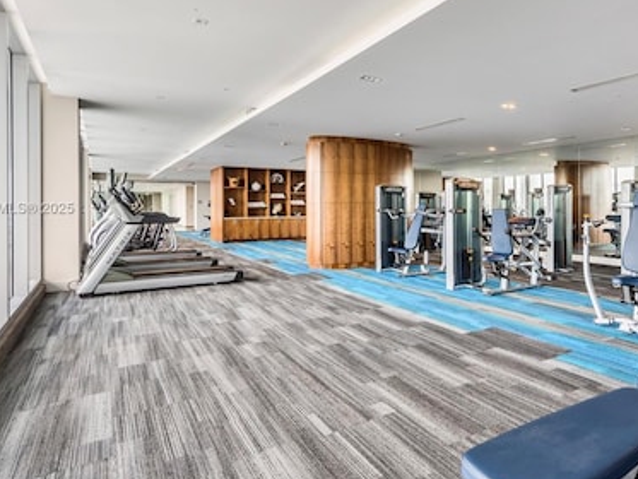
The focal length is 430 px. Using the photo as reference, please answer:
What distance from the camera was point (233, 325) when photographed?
16.8ft

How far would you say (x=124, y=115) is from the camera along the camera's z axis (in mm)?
9227

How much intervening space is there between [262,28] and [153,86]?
10.1 ft

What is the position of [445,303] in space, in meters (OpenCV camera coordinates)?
(1.76, 0.86, 5.76)

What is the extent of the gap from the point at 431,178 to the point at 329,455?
18.0m

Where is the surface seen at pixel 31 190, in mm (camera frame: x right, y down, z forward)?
(-3889, -732, 6955)

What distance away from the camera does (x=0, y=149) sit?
4.93 m

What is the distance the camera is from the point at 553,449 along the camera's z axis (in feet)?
4.04

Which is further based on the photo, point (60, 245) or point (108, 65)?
point (60, 245)

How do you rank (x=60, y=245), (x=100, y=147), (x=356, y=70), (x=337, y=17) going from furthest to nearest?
(x=100, y=147) → (x=60, y=245) → (x=356, y=70) → (x=337, y=17)

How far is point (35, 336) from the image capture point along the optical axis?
514 cm

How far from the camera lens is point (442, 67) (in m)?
4.71

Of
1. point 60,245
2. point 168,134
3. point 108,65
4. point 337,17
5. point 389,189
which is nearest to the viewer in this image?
point 337,17

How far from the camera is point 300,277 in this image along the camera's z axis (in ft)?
27.6

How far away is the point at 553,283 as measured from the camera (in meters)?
6.90

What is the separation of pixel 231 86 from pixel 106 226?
3.41 m

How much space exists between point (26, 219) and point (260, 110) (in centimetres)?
363

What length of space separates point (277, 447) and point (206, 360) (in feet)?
5.56

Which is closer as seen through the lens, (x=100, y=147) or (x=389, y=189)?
(x=389, y=189)

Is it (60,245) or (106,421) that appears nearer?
(106,421)

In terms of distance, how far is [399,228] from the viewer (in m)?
9.56

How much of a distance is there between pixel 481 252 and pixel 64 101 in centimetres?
707

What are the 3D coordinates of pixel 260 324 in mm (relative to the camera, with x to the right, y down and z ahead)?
(-579, 919, 5137)
